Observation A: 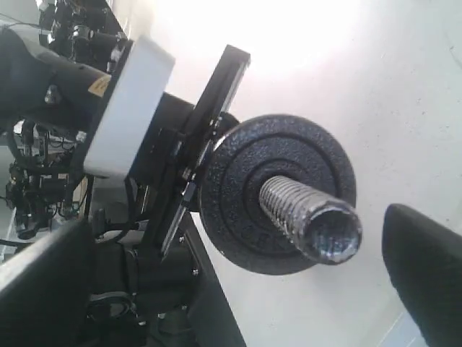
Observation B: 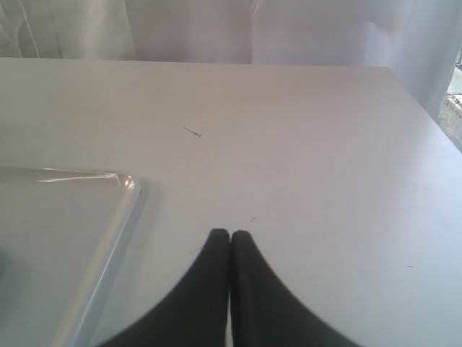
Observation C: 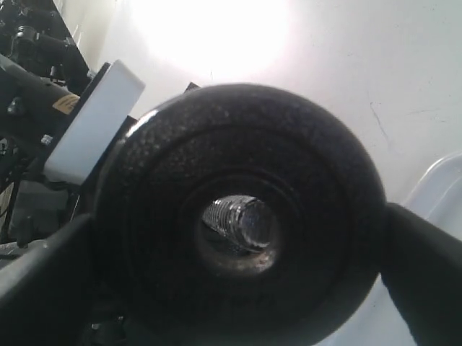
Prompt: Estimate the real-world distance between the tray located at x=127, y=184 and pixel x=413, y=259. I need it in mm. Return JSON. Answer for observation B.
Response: {"value_mm": 297}

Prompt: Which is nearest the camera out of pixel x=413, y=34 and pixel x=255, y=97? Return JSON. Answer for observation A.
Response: {"value": "pixel x=413, y=34"}

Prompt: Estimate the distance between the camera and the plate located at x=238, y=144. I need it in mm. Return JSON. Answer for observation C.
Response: {"value_mm": 92}

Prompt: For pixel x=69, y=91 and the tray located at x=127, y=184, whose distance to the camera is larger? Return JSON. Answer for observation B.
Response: {"value": "pixel x=69, y=91"}

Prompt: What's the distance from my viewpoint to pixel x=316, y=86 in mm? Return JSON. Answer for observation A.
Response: {"value_mm": 326}

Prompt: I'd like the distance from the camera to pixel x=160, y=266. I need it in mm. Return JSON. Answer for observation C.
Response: {"value_mm": 95}

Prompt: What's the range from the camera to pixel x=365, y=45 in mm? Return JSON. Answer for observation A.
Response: {"value_mm": 281}

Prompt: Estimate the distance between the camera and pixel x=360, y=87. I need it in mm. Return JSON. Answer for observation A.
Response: {"value_mm": 281}

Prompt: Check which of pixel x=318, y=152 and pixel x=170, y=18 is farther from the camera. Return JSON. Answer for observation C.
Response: {"value": "pixel x=170, y=18"}

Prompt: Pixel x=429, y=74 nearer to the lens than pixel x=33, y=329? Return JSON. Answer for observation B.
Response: {"value": false}

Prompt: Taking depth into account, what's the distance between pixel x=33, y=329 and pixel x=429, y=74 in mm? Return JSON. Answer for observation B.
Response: {"value_mm": 788}

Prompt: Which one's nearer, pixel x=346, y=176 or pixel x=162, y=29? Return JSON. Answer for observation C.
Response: {"value": "pixel x=346, y=176"}

